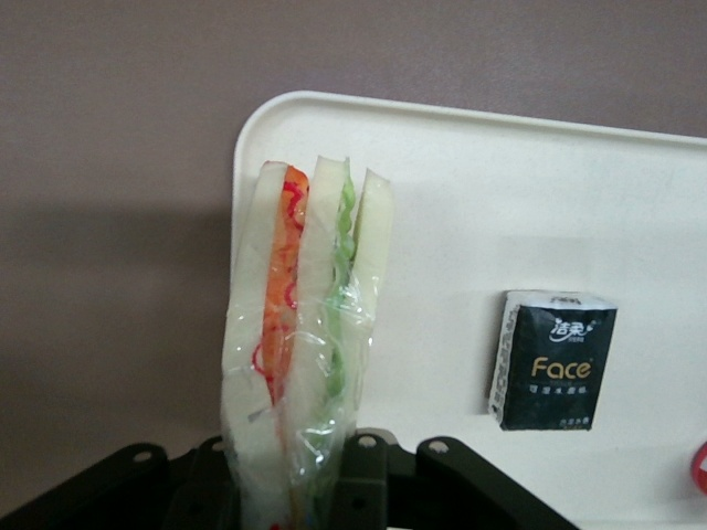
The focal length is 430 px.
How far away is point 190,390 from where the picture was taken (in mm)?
240

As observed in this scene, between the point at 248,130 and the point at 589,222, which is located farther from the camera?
the point at 589,222

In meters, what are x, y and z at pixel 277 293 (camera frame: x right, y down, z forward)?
(-0.024, 0.007, 0.133)

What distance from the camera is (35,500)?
92 mm

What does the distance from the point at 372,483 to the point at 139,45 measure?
211 mm

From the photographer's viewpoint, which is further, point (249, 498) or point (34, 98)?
point (34, 98)

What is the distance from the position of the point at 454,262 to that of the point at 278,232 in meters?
0.12

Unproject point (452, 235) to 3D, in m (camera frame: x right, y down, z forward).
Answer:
(0.052, -0.019, 0.231)

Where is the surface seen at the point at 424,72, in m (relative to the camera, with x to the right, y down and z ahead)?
(0.034, -0.098, 0.211)

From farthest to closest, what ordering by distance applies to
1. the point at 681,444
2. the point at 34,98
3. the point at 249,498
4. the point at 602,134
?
the point at 681,444, the point at 602,134, the point at 34,98, the point at 249,498

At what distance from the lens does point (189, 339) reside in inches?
9.17

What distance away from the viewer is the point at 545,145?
0.734 ft

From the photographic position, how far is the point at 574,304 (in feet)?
0.73

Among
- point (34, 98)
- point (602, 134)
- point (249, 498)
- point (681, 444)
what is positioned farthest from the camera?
point (681, 444)

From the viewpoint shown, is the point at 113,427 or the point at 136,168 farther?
the point at 113,427

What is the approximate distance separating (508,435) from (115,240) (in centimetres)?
25.2

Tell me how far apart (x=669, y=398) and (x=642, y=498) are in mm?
75

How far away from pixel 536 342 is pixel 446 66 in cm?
14.6

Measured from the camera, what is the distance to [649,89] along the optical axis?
222 mm

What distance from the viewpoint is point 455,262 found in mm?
235

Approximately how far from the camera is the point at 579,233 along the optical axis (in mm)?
237

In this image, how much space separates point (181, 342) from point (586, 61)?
25.8cm

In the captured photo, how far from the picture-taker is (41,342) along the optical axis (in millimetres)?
227
